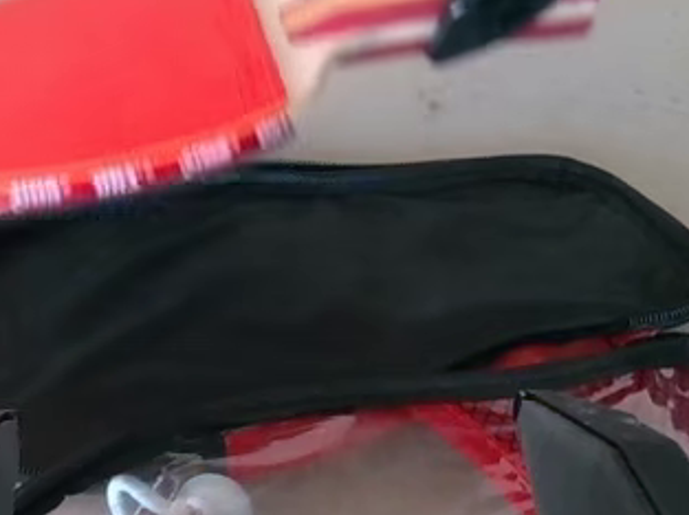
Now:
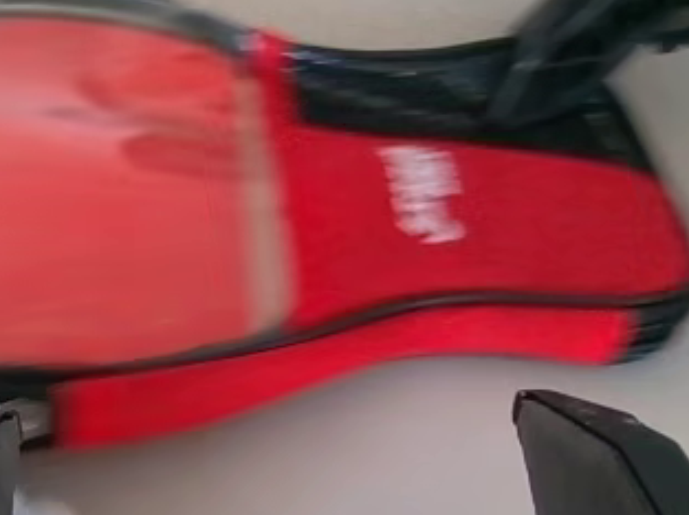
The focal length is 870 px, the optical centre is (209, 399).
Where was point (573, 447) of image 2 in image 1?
on the gripper
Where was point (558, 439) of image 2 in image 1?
on the gripper
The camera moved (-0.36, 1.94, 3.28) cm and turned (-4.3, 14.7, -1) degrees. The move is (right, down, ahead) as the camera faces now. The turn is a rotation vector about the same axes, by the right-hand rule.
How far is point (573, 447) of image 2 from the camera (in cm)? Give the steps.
In image 1: it moves with the camera, so can't triangulate
Depth ≈ 10.3 cm
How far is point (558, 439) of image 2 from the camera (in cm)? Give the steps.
In image 1: it moves with the camera, so can't triangulate
Depth ≈ 10.7 cm
